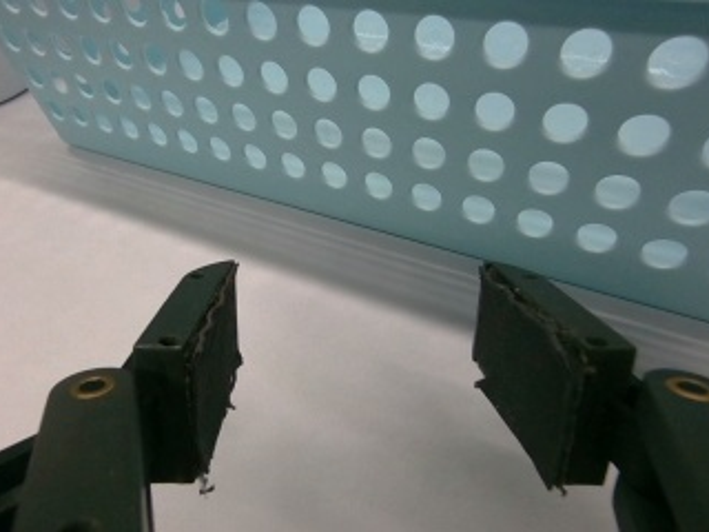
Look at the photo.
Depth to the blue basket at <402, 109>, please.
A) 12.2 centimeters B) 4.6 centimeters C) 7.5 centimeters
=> A) 12.2 centimeters
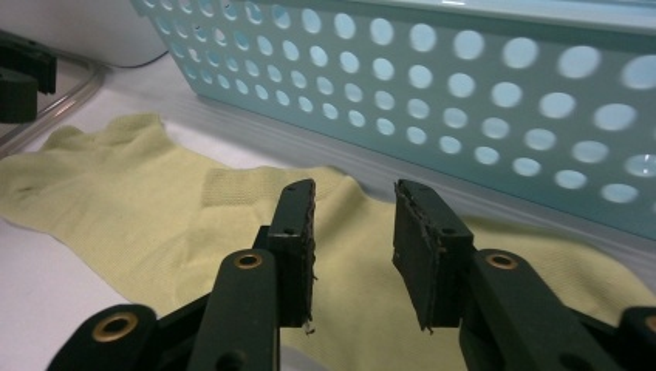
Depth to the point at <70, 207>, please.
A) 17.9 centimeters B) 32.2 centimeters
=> A) 17.9 centimeters
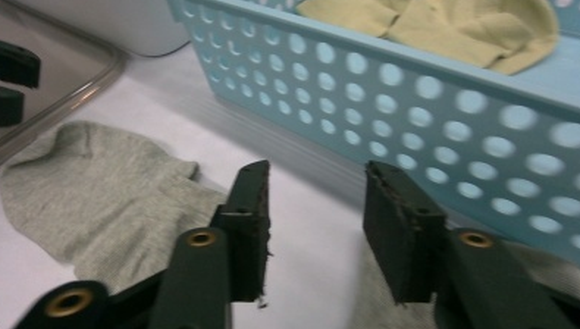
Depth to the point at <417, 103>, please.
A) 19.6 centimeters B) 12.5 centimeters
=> B) 12.5 centimeters
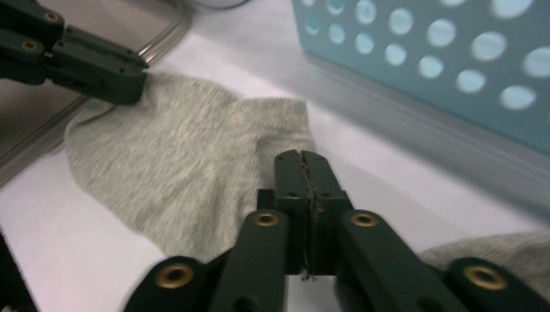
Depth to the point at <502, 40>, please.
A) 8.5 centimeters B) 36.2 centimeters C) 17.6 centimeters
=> A) 8.5 centimeters
